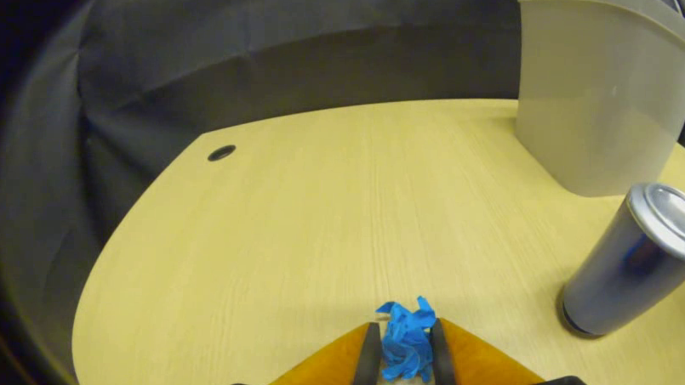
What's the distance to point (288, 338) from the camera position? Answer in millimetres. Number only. 163
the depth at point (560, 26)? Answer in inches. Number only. 6.3
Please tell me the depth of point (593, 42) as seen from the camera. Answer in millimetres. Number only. 125
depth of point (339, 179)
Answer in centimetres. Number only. 31.5
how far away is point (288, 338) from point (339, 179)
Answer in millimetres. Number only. 204
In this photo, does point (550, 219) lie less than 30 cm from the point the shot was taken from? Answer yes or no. Yes.
